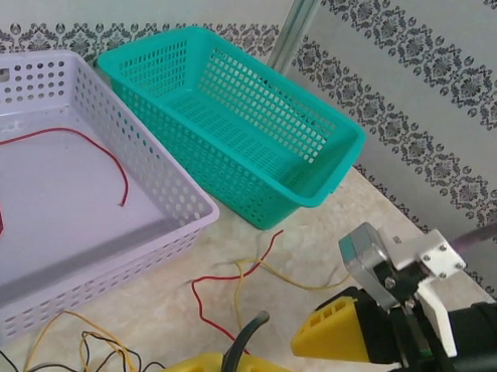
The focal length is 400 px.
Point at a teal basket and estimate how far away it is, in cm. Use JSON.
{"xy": [269, 149], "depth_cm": 69.2}
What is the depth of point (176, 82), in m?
0.694
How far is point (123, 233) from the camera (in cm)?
48.0
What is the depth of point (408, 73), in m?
0.702
